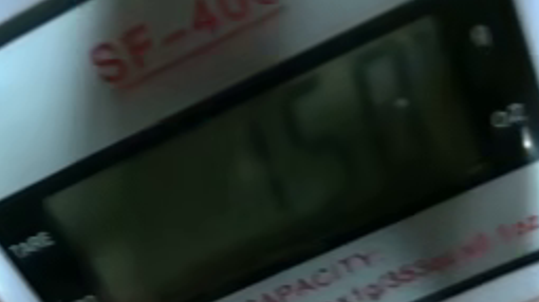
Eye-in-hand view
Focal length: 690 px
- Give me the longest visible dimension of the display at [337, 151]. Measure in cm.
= 5.1
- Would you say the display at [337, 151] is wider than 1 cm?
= Yes
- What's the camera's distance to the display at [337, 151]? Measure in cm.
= 8.3
